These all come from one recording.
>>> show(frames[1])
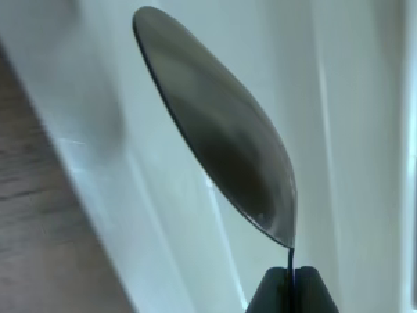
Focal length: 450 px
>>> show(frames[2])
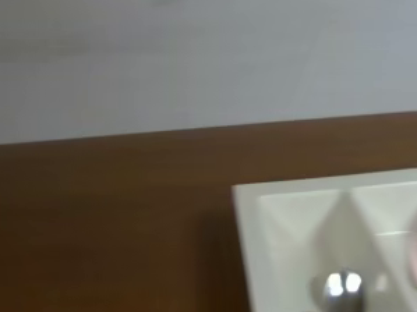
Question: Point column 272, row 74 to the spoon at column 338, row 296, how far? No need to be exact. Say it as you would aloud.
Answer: thirty-six centimetres

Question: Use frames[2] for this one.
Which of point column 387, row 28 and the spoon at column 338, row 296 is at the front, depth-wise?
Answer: the spoon at column 338, row 296

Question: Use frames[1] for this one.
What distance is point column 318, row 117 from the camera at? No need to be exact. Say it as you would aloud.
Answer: seventeen centimetres

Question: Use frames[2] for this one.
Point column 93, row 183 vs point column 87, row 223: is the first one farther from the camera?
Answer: yep

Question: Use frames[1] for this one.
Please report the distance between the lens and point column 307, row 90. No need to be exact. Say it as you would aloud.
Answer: sixteen centimetres

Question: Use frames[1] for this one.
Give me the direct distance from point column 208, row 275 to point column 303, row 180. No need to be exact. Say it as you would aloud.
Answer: six centimetres

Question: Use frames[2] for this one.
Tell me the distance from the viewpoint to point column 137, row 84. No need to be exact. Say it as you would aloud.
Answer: sixty centimetres

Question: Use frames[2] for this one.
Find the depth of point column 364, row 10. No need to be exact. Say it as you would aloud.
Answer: fifty-seven centimetres

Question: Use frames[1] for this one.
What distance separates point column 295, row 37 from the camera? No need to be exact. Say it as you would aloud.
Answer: fifteen centimetres

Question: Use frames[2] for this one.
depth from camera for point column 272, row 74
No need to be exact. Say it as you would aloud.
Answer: sixty centimetres

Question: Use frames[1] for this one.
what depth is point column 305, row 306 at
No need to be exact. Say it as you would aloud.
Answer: seven centimetres

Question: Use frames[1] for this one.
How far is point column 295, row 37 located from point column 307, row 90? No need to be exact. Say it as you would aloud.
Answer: two centimetres

